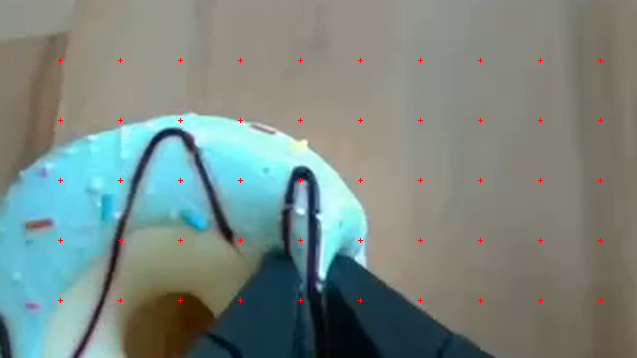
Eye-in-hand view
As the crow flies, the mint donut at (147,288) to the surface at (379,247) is 4.8 cm.
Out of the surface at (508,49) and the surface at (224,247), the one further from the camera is the surface at (508,49).
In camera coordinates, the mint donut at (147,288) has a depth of 11.8 cm.
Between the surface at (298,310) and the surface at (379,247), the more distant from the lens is the surface at (379,247).
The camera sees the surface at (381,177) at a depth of 13.9 cm.
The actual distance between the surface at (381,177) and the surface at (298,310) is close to 5.8 cm.
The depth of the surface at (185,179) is 11.4 cm.
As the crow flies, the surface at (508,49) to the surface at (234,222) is 6.9 cm.
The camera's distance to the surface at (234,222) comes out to 11.1 cm.
